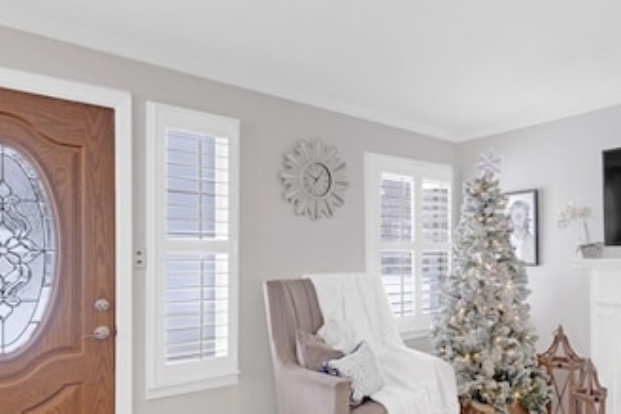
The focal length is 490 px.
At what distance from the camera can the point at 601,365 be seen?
10.5 ft

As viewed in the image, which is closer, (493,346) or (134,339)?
(134,339)

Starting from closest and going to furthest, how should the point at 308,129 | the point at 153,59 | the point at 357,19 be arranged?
the point at 357,19
the point at 153,59
the point at 308,129

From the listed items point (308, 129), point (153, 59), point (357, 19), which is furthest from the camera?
point (308, 129)

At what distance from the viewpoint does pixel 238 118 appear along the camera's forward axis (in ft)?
11.2

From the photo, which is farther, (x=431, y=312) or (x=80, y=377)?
(x=431, y=312)

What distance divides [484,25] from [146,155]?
2.03 m

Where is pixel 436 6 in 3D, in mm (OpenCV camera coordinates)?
(636, -962, 2456)

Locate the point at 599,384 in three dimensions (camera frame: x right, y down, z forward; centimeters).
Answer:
(204, 125, 309)

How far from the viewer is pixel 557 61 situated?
3.00m

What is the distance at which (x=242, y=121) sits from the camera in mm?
3436

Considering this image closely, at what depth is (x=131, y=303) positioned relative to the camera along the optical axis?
2.90m

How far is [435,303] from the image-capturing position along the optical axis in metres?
4.41

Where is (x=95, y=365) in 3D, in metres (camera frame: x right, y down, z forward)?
(-1.17, 0.89, 2.78)

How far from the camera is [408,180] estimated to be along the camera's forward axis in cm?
434

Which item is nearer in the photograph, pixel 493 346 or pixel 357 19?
pixel 357 19

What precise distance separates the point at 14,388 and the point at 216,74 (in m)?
2.11

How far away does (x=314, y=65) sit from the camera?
3253 mm

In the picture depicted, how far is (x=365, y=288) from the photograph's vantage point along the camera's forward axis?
3593mm

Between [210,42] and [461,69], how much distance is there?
155 centimetres

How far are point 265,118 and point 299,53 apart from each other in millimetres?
586

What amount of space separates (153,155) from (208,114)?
46 centimetres

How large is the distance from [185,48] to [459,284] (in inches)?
97.1
